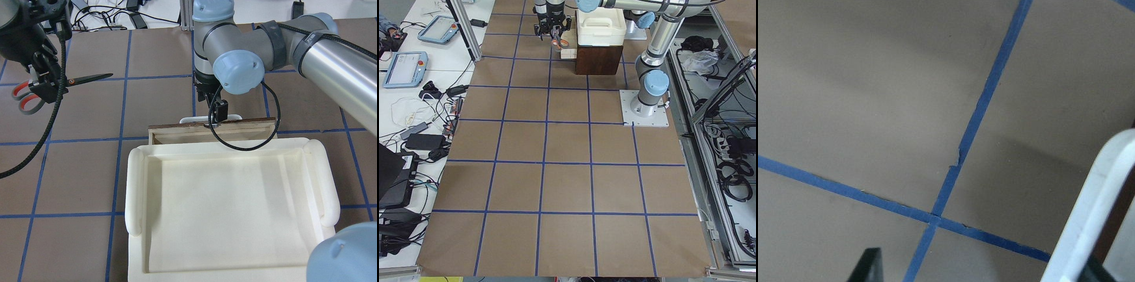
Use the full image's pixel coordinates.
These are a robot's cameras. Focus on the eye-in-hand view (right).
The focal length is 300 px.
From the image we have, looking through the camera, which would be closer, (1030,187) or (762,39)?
(762,39)

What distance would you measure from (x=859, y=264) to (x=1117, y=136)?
0.14 m

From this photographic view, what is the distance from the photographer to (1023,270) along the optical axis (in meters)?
0.30

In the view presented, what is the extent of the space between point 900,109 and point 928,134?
3.2cm

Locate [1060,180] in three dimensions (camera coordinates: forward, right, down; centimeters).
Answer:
(28.5, 10.8, 3.8)

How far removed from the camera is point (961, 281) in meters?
0.29

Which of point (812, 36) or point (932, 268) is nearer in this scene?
point (812, 36)

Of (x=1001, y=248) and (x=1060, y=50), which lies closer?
(x=1060, y=50)

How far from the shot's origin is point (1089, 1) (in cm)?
25.4

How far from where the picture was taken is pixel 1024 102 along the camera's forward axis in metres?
0.27

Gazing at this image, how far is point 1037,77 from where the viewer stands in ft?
0.86

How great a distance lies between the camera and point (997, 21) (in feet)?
0.82

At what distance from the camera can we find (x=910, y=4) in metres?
0.24

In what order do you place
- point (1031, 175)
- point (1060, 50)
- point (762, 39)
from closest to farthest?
point (762, 39), point (1060, 50), point (1031, 175)

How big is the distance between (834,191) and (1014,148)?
0.537ft

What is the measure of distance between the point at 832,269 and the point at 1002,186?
176mm

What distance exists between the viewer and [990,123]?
0.27 m

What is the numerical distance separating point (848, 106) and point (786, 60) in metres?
0.06

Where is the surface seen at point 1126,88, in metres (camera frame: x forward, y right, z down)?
(0.273, 0.165, -0.048)

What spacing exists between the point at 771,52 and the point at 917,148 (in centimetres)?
13.8

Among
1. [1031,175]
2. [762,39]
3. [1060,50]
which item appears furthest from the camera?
[1031,175]

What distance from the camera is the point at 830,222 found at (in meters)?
0.27

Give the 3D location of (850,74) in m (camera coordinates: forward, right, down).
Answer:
(0.246, -0.078, -0.054)
